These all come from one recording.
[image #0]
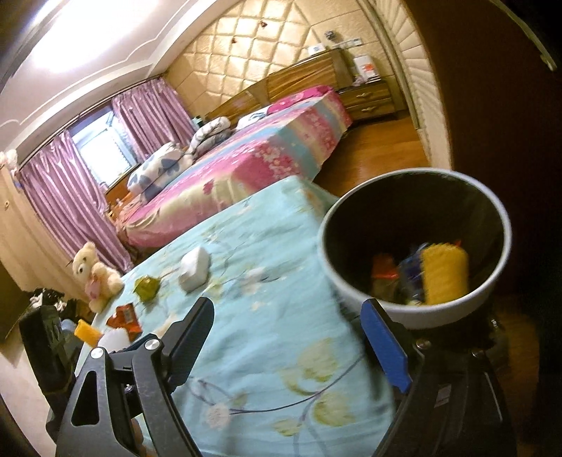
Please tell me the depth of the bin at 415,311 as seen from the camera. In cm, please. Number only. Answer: 12.2
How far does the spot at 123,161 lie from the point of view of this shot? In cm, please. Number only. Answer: 234.2
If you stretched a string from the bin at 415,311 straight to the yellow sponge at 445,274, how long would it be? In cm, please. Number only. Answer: 6.5
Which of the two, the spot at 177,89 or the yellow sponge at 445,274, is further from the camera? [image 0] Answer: spot at 177,89
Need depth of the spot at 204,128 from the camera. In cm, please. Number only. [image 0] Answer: 180.2
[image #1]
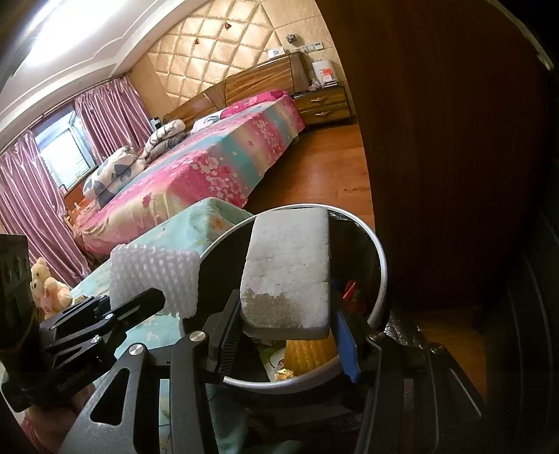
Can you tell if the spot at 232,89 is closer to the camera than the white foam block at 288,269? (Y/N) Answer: N
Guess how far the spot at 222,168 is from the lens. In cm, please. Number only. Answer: 92.7
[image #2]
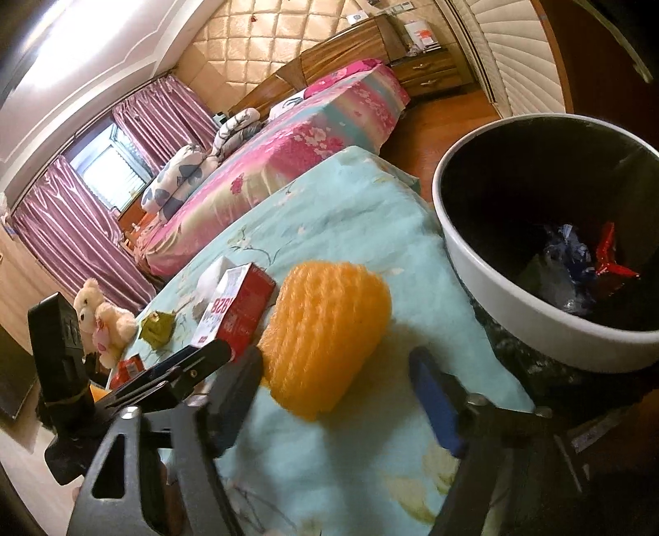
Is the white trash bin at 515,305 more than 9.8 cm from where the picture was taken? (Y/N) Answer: N
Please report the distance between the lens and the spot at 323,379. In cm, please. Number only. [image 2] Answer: 10.7
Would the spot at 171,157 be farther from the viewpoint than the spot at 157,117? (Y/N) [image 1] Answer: N
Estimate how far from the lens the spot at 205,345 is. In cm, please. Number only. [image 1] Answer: 7.1
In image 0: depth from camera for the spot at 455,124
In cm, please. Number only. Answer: 22.8
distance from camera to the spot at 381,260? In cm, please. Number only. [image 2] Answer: 17.7
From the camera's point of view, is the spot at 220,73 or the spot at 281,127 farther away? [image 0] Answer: spot at 220,73
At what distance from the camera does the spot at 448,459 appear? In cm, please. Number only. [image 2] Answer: 8.5
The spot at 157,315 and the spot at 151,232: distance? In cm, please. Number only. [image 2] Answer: 194.2
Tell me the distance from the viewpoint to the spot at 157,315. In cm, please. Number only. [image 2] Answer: 31.5
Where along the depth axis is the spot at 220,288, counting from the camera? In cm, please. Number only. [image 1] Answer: 24.5
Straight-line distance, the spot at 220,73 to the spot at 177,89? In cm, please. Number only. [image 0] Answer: 81.7
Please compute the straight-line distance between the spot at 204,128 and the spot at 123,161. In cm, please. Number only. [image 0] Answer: 165.3
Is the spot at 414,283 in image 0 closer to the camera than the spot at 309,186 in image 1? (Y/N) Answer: Y
